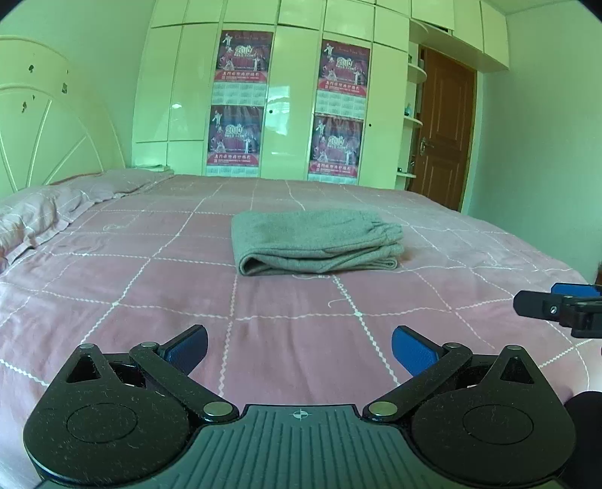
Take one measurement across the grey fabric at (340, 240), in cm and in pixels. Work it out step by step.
Actual size ≈ 31.0 cm
Opposite edges: (232, 244), (400, 238)
Size in the image = √((400 - 232)² + (244 - 238)²) = 168 px
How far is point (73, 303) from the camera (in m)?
0.28
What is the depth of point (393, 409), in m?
0.06
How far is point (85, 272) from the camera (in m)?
0.36
